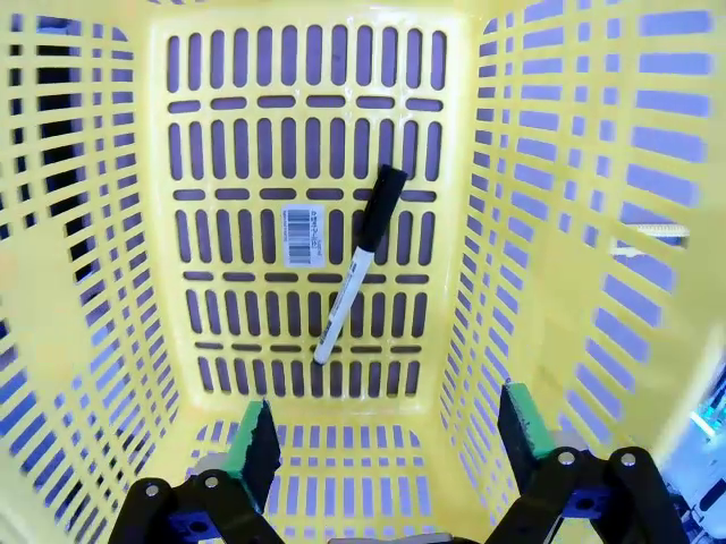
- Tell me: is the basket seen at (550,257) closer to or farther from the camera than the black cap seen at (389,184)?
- closer
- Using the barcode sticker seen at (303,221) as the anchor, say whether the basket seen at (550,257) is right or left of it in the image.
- right
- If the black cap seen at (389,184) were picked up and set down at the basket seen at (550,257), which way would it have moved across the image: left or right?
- right
